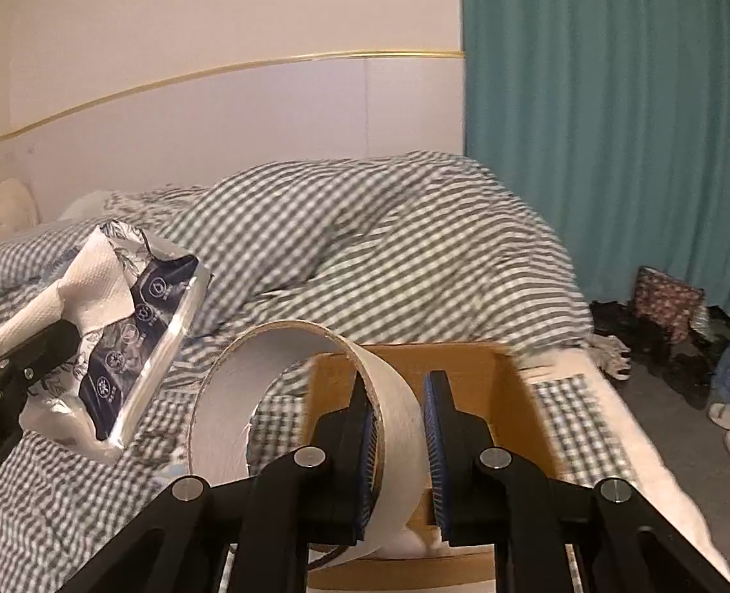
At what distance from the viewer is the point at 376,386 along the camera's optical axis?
107 millimetres

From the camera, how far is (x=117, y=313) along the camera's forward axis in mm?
167

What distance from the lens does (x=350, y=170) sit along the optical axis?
63.0 centimetres

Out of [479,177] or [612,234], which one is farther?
[612,234]

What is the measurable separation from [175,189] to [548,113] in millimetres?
1311

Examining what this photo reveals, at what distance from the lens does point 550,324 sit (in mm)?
552

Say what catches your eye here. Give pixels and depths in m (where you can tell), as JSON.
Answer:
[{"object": "rumpled gingham duvet", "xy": [369, 231], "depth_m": 0.615}, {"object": "checked sheet", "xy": [77, 490]}, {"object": "cardboard box", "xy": [521, 394], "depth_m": 0.383}, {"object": "wide tape roll", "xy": [246, 405], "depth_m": 0.159}]

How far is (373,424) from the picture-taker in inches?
4.03

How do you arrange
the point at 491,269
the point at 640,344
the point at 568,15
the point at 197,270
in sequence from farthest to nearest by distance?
1. the point at 640,344
2. the point at 568,15
3. the point at 491,269
4. the point at 197,270

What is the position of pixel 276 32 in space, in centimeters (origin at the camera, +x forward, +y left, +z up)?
(111.2, 32.1, 88.3)

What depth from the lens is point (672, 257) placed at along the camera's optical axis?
60.03 inches

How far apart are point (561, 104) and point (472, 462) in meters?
1.53

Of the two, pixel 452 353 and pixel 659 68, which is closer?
pixel 452 353

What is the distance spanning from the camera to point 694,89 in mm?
1097

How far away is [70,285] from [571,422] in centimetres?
56.2

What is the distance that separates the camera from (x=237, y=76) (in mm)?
1184

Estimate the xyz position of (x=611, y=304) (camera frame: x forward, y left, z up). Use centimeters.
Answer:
(163.0, -116.1, -4.9)

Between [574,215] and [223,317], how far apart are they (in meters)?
1.42
